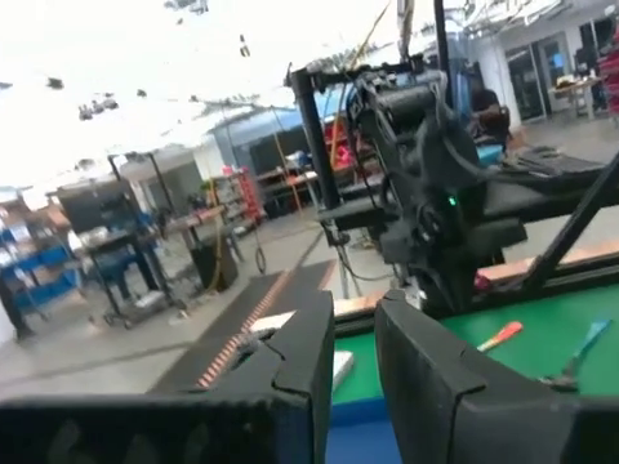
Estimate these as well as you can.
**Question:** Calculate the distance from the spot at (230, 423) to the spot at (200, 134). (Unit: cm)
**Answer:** about 571 centimeters

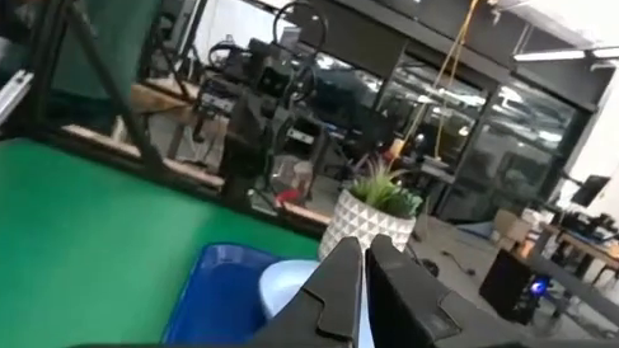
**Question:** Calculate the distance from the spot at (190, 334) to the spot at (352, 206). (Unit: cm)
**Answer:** about 34 centimeters

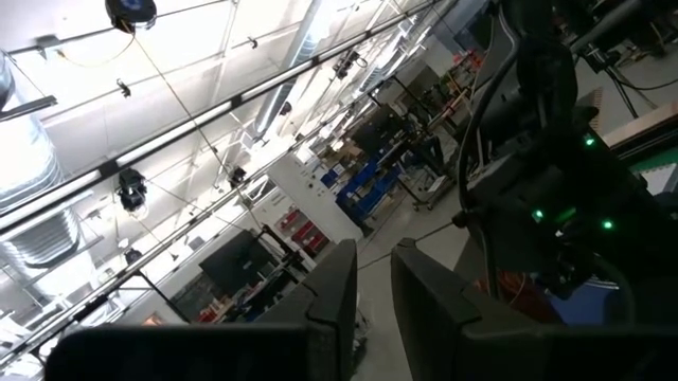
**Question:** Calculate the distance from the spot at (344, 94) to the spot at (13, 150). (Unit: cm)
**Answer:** about 398 centimeters

